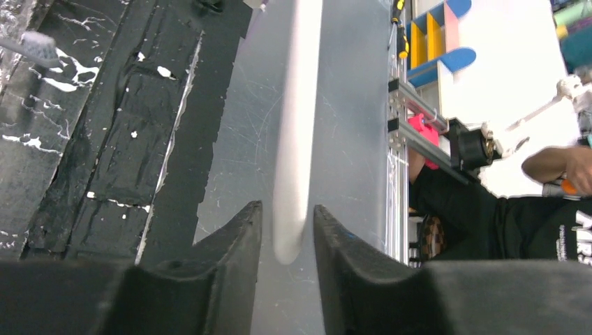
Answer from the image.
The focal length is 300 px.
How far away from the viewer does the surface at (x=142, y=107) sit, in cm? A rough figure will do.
34 cm
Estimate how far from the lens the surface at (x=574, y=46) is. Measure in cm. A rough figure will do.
179 cm
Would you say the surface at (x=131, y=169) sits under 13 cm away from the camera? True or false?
false
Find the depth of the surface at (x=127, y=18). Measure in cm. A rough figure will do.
35 cm
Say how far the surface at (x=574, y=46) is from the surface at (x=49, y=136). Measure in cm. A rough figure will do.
255 cm
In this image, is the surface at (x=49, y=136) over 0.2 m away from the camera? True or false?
true
